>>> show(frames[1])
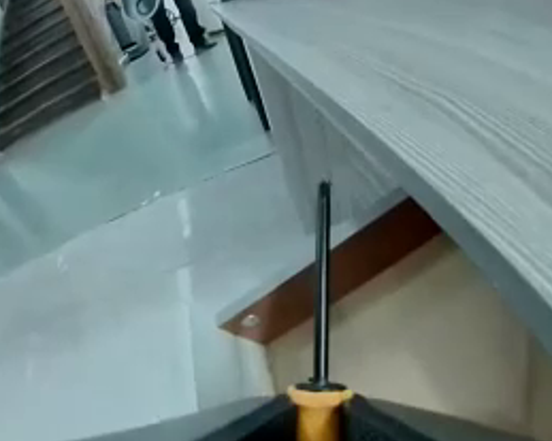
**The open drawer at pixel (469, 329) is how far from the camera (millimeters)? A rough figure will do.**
169 millimetres.

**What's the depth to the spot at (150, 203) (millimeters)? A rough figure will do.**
Close to 978 millimetres.

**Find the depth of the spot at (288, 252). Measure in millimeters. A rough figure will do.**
Maybe 1045 millimetres.

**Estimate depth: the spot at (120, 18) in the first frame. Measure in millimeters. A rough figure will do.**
Depth: 2939 millimetres.

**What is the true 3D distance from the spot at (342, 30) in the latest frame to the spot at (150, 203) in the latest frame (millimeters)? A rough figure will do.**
About 876 millimetres apart.

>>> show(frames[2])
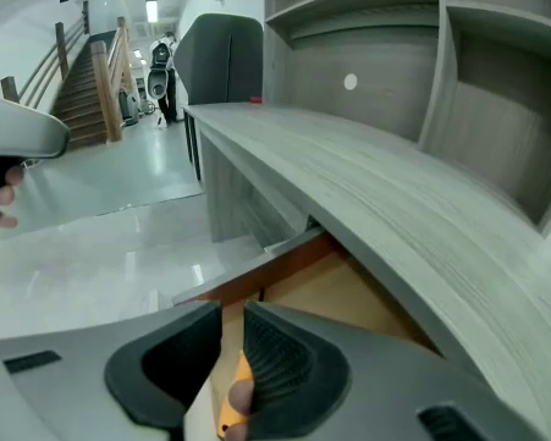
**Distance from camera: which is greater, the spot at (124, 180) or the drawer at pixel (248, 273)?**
the spot at (124, 180)

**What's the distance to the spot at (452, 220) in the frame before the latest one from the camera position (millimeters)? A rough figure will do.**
The depth is 73 millimetres.

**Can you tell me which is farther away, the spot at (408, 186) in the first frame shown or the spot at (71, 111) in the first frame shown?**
The spot at (71, 111) in the first frame shown is further.

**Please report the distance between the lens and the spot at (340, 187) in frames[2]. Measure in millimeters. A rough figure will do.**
Approximately 128 millimetres.

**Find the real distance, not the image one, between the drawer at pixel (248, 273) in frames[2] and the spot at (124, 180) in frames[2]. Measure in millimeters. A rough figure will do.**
My estimate is 1250 millimetres.

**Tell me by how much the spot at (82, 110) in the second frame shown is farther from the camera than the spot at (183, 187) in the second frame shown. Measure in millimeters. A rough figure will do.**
The gap is 620 millimetres.

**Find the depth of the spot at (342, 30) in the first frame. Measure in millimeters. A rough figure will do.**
It's about 221 millimetres away.

